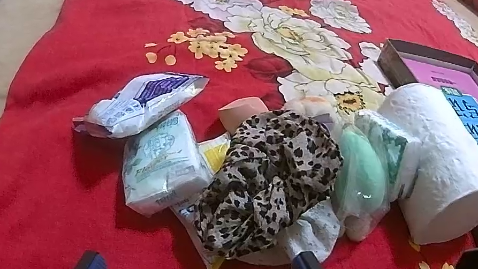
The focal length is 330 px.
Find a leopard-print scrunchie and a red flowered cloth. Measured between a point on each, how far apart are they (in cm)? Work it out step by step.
Leopard-print scrunchie: at (265, 184), depth ≈ 20.1 cm
Red flowered cloth: at (35, 200), depth ≈ 23.0 cm
Difference in the image plane ≈ 16.8 cm
Depth difference = 23.0 - 20.1 = 2.9 cm
Straight-line distance = √(difference in the image plane² + depth difference²) = √(16.8² + 2.9²) = 17.0 cm
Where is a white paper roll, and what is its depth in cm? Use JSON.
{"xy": [437, 163], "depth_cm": 20.7}
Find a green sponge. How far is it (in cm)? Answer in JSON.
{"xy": [359, 168], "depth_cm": 20.5}
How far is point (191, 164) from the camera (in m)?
0.22
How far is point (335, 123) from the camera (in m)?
0.22
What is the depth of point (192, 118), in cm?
29.8
